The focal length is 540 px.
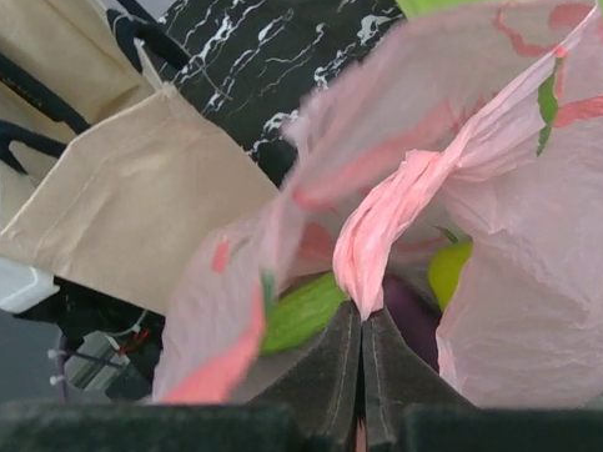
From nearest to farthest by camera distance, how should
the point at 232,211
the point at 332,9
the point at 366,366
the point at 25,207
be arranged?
the point at 366,366
the point at 25,207
the point at 232,211
the point at 332,9

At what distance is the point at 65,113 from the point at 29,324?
0.851ft

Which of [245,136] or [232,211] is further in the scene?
[245,136]

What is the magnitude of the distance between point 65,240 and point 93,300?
0.147 m

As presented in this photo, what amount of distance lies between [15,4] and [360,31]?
13.17 inches

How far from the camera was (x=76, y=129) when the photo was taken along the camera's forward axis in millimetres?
528

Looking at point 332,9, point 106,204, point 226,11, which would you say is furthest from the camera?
point 226,11

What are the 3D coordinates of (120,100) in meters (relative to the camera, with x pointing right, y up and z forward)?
(-0.214, 0.150, 0.685)

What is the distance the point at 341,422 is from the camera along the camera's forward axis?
0.225 ft

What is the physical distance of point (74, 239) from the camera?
1.206ft

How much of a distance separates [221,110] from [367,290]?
54.7cm

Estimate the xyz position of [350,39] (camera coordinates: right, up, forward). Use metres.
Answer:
(0.056, 0.209, 0.610)

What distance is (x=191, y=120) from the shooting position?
0.360m

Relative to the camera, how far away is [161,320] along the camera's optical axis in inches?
22.24

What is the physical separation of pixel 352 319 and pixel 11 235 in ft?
0.897

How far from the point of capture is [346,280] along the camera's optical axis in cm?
13.7

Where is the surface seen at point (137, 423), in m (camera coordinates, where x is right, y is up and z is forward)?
(-0.010, -0.012, 0.034)

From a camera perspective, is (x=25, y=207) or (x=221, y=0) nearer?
(x=25, y=207)

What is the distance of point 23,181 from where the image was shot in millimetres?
364

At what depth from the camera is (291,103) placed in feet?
2.006

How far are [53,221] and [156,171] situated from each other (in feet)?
0.233

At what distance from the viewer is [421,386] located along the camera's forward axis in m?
0.084
